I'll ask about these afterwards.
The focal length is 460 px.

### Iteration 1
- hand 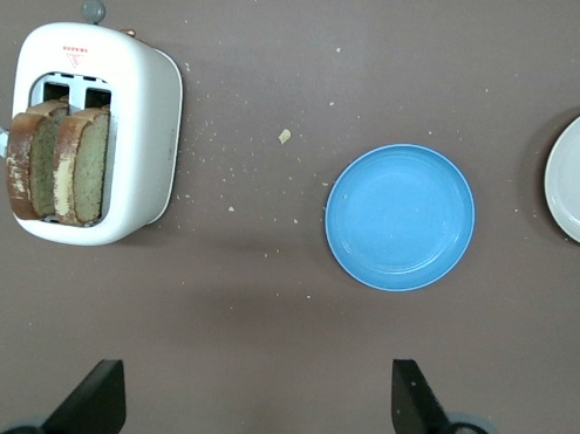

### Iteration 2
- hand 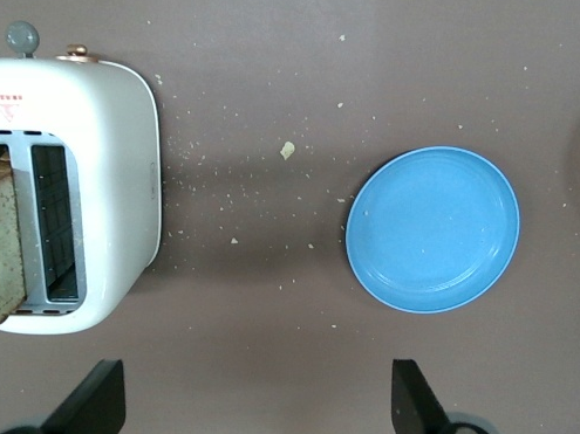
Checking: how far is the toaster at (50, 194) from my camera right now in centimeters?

37.0

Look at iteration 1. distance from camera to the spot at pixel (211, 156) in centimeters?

60.9

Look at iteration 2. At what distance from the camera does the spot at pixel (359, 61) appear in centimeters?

47.8

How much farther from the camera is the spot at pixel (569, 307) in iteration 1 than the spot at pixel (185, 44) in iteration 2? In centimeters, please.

18.7

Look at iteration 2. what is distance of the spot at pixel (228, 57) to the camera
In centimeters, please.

47.1

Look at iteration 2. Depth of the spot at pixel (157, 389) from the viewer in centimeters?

58.7

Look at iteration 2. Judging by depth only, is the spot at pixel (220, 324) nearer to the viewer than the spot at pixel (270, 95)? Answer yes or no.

No.

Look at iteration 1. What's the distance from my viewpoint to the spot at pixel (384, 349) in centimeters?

66.4

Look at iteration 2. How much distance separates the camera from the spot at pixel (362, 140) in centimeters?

50.3

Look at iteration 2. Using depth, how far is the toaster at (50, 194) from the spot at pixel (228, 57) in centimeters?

22.4

